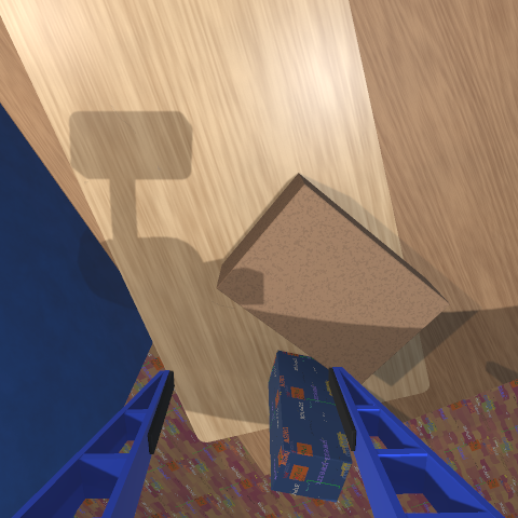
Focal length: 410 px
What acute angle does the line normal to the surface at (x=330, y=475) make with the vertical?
around 0 deg
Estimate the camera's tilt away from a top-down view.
around 21 deg
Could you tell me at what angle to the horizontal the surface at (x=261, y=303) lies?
around 0 deg
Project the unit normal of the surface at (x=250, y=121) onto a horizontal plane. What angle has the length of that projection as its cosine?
around 90 deg
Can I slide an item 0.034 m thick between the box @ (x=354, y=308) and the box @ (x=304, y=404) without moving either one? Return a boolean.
false
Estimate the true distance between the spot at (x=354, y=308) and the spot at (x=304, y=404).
around 0.094 m
